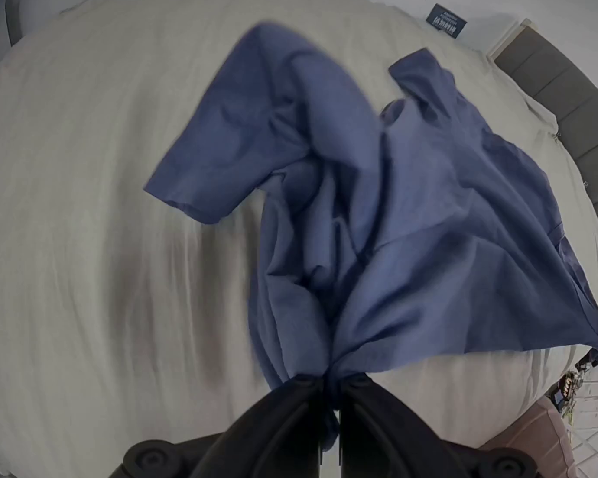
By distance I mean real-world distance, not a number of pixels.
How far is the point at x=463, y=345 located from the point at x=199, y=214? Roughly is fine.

Roughly 220 mm

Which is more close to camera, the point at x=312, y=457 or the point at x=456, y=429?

The point at x=312, y=457

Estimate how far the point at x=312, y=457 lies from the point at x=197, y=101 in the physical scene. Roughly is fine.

Roughly 259 mm

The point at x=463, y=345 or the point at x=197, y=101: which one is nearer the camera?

The point at x=463, y=345

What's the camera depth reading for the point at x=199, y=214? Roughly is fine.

Roughly 151 mm

